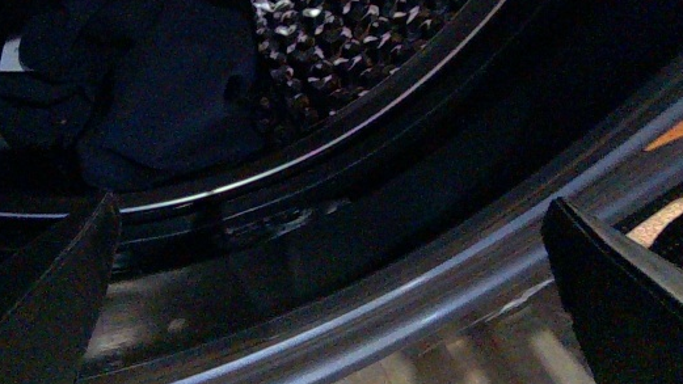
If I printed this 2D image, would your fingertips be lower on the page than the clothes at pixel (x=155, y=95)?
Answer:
Yes.
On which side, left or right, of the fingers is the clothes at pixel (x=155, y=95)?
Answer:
Left!
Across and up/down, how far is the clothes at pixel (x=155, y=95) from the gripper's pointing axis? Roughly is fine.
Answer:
Move the gripper 8 cm to the left and 7 cm down.
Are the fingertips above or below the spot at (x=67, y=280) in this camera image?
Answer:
The fingertips appear above the spot at (x=67, y=280) in the camera image.
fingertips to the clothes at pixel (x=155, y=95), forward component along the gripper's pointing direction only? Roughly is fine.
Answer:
I'd say 19 cm.
